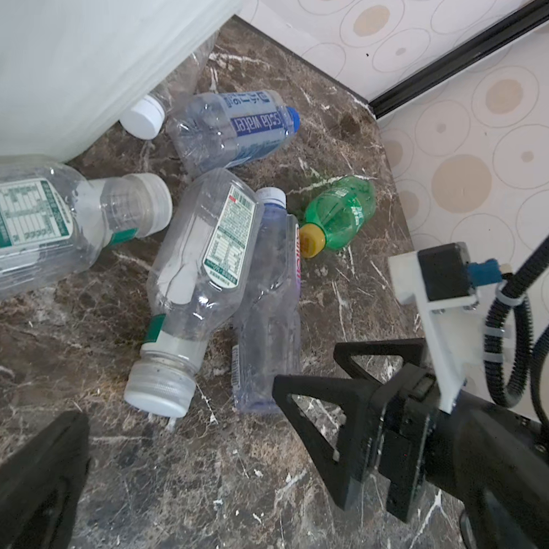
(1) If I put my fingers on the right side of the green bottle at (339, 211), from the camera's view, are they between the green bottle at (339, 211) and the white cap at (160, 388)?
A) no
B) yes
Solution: A
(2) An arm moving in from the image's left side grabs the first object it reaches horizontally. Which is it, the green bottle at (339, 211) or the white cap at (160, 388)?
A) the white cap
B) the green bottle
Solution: A
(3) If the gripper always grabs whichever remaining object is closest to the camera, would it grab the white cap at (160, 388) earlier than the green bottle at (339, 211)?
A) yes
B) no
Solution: A
